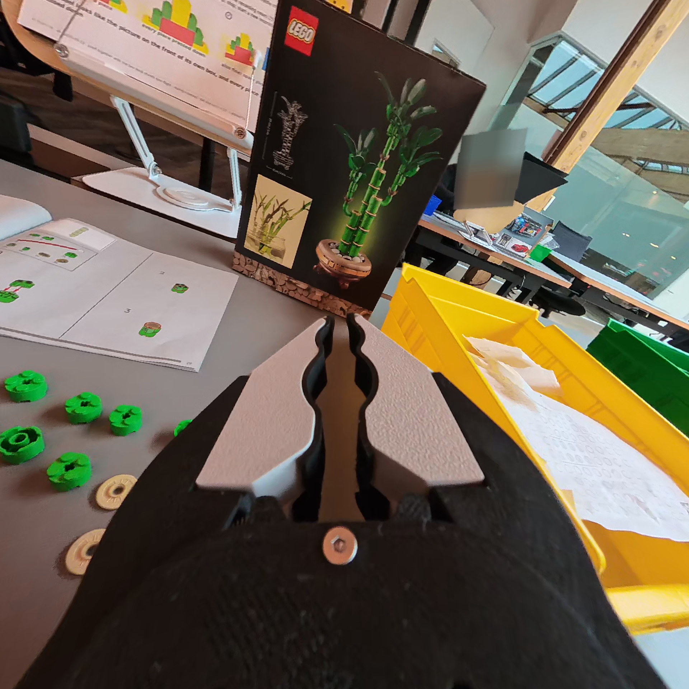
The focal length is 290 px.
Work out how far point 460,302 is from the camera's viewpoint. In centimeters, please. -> 36 cm
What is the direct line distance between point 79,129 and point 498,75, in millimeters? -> 4571 mm
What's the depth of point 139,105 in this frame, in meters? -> 0.35 m
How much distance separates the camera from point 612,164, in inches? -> 142 in
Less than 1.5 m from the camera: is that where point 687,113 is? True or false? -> false
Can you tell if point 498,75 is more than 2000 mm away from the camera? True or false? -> true
